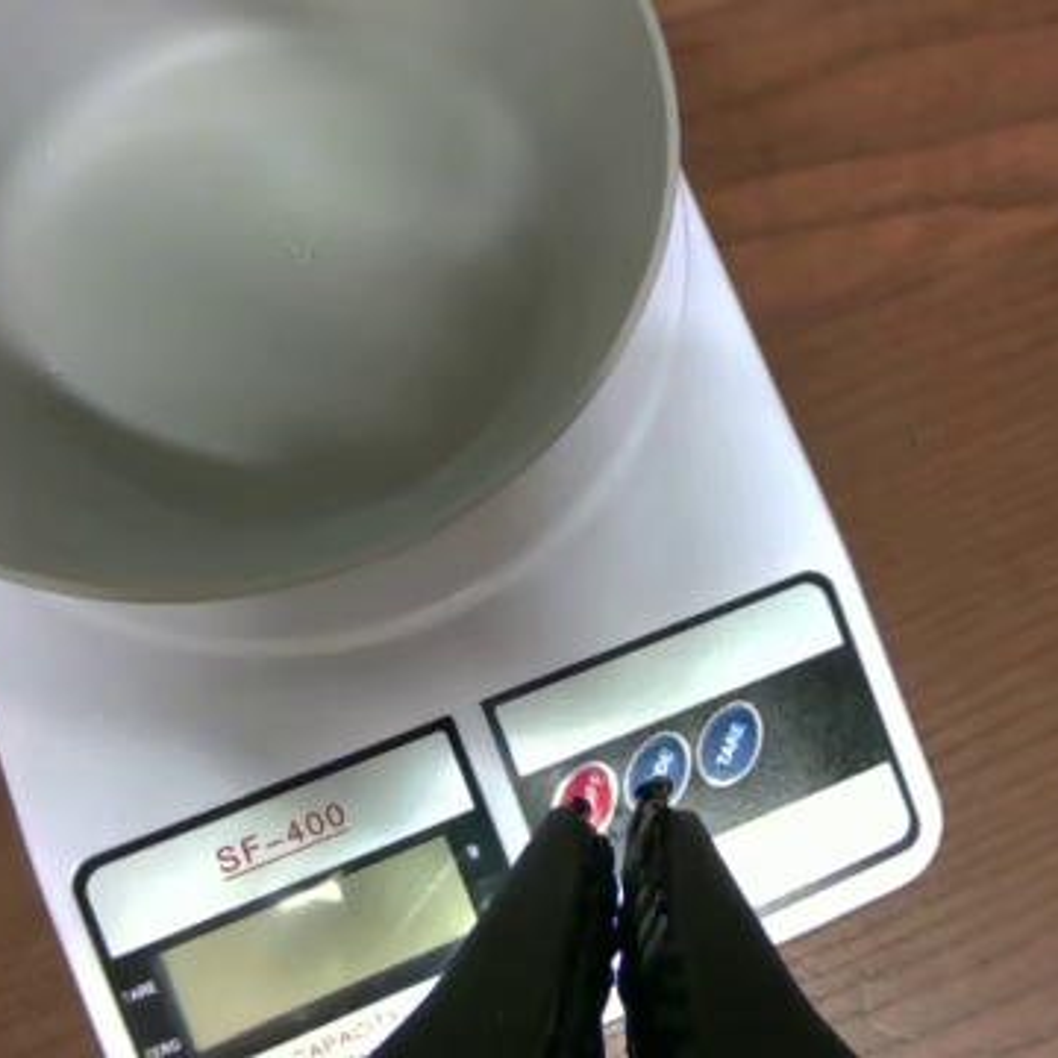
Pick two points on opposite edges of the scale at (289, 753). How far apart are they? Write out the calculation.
Real size ≈ 14.9 cm
Edges: (34, 864), (829, 524)
Size in pixels = √((829 - 34)² + (864 - 524)²) = 865 px
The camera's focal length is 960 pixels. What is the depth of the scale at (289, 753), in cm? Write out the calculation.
Distance from the camera = focal length · real size / size in pixels = 960 · 14.9 / 865 = 16.5 cm
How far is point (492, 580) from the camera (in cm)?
16.9
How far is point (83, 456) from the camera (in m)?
0.146
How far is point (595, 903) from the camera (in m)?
0.082
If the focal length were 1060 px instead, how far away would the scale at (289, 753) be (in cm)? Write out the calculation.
Distance from the camera = focal length · real size / size in pixels = 1060 · 14.9 / 865 = 18.3 cm
